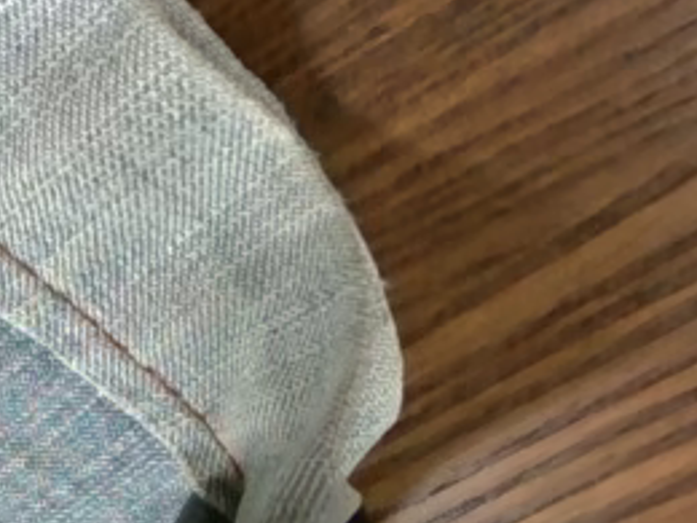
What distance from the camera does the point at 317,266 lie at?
0.077m

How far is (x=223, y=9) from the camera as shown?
0.228 feet

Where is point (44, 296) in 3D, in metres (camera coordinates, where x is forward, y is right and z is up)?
(0.081, -0.029, -0.003)

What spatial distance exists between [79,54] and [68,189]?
13 millimetres

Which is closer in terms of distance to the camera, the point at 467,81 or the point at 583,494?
the point at 467,81

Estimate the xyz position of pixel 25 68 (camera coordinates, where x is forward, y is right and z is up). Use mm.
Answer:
(69, -27, 16)

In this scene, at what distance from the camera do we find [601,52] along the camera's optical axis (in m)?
0.070

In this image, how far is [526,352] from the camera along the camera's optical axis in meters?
0.085

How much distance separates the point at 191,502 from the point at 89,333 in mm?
19

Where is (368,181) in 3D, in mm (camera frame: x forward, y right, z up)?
(77, 2, 7)

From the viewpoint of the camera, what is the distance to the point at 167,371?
84 millimetres

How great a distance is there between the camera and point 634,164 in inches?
2.94

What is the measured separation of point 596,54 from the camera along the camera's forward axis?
0.070 metres

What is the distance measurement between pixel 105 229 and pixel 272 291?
1.6 centimetres

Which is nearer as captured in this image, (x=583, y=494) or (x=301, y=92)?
(x=301, y=92)

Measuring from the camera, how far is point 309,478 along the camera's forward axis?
0.275ft

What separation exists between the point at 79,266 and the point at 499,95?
0.040 m

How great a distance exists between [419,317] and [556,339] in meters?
0.013

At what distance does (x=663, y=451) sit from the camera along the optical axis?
9.0cm

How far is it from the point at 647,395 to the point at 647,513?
1.5 cm
